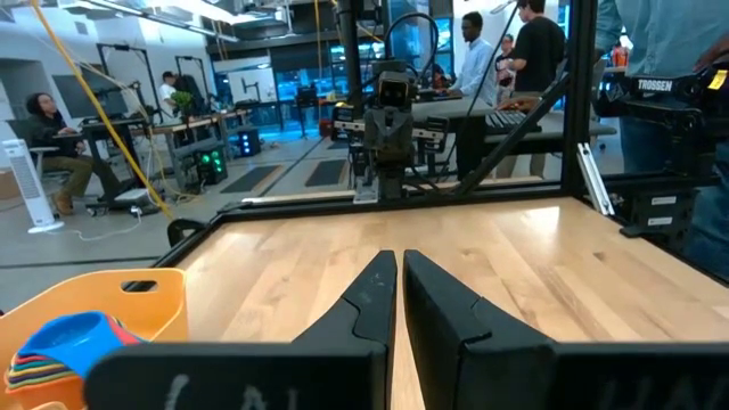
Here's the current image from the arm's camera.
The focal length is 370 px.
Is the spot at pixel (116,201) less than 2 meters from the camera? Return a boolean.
False

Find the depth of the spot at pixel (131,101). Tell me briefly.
The spot at pixel (131,101) sits 4.1 meters from the camera.

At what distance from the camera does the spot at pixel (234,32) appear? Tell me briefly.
The depth of the spot at pixel (234,32) is 5.2 meters.

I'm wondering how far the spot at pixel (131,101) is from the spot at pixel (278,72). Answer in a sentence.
As the crow flies, the spot at pixel (278,72) to the spot at pixel (131,101) is 2.0 meters.

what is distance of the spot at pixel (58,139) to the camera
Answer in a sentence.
From the lens, the spot at pixel (58,139) is about 3.6 meters away.

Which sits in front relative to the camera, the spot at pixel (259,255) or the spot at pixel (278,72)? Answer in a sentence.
Out of the spot at pixel (259,255) and the spot at pixel (278,72), closest to the camera is the spot at pixel (259,255).

